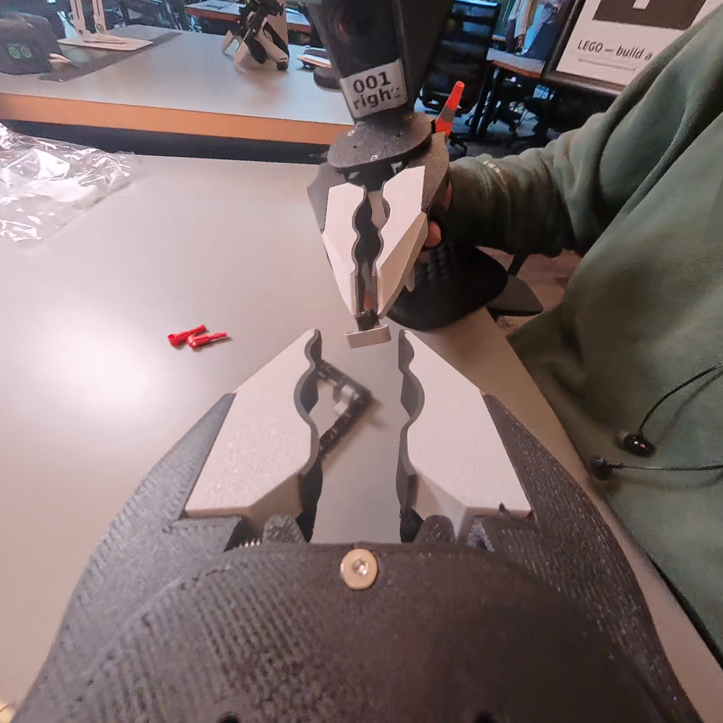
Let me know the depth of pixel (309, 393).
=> 10.6cm or so.
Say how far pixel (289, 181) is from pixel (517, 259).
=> ~63.0cm
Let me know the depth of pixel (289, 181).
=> The depth is 51.0cm.
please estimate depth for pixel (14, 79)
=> 49.1cm.
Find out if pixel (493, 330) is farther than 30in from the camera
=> no
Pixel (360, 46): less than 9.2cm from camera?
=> no
